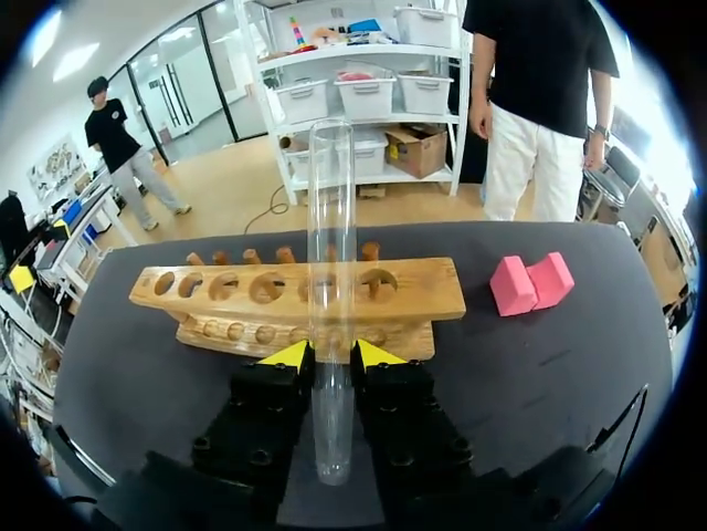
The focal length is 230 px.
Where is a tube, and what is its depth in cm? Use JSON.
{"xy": [333, 188], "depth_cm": 10.9}
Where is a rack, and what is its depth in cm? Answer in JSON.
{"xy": [305, 63], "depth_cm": 120.1}
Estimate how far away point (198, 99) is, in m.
2.438
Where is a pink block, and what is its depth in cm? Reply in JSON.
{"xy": [512, 287], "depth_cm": 15.6}
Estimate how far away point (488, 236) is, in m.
0.237
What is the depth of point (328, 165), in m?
0.110
